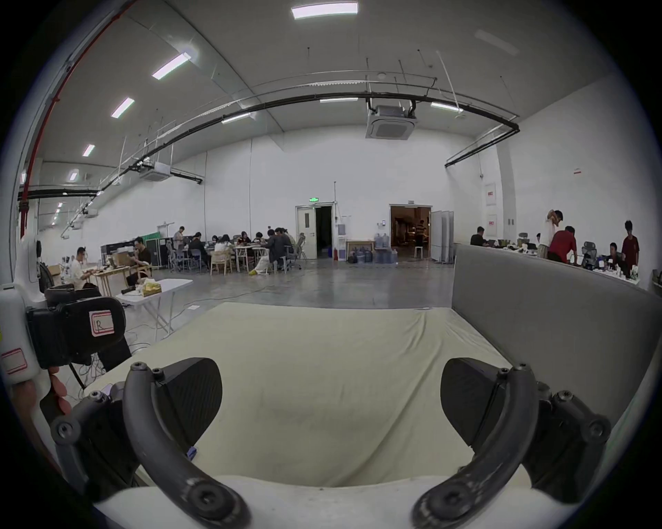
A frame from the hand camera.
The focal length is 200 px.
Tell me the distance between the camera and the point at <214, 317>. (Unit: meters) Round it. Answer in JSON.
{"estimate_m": 1.3}

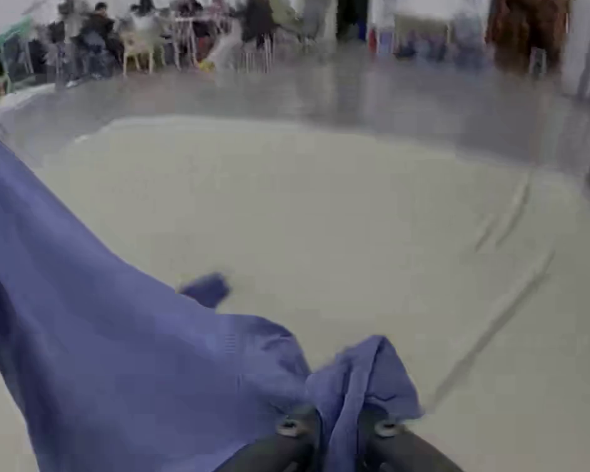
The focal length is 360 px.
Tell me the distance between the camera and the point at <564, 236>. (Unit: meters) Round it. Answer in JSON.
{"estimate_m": 1.1}

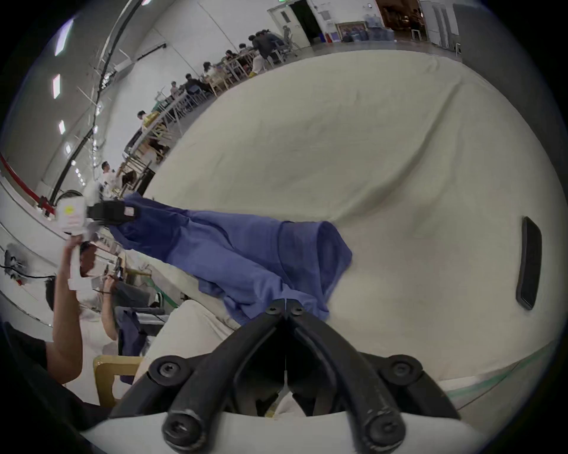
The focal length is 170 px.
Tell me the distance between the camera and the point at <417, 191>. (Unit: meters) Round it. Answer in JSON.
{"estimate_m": 0.2}

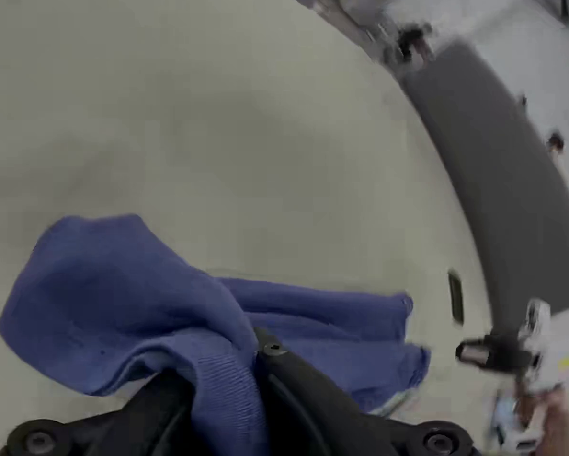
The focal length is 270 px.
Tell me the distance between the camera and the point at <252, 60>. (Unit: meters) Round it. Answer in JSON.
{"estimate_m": 0.5}

